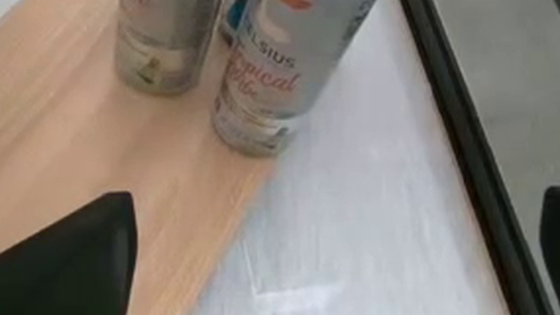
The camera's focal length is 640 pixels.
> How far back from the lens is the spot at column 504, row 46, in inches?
The camera is 79.1 in from the spot at column 504, row 46.
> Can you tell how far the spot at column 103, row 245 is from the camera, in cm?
It's about 9.2 cm away.
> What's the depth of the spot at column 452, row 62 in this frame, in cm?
Roughly 55.1 cm from the viewpoint.
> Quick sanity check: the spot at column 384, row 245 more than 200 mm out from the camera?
yes
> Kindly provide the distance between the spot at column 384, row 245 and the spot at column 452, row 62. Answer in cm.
That's roughly 19.1 cm.
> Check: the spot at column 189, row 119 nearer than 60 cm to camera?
yes
